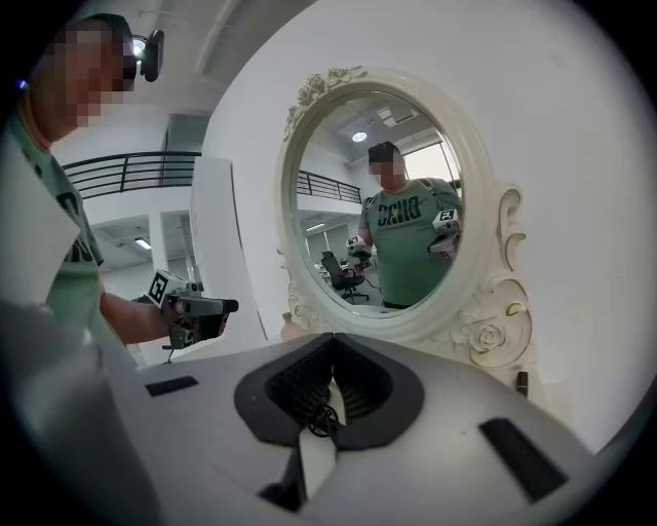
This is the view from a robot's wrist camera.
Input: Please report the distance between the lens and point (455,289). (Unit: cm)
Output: 20.6 cm.
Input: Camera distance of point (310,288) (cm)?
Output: Maybe 46.1 cm.
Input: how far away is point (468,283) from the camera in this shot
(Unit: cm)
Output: The depth is 19.2 cm.
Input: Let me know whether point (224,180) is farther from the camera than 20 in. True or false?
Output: True
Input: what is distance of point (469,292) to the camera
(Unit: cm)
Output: Roughly 19.5 cm.
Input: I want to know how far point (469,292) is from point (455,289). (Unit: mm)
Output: Best guess: 25 mm.
